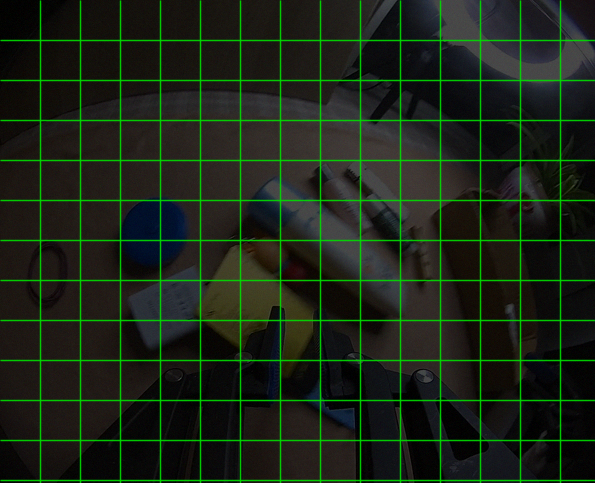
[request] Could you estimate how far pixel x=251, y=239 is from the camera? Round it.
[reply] 6in.
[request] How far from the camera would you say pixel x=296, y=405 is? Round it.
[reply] 5in.
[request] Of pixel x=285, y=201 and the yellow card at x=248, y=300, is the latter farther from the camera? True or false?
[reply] False.
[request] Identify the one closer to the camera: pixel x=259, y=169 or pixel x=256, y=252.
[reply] Pixel x=256, y=252.
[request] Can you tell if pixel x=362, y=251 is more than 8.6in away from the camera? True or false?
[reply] False.
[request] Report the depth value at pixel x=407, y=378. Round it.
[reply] 3in.
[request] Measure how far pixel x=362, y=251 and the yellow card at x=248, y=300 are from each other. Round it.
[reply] 3in.
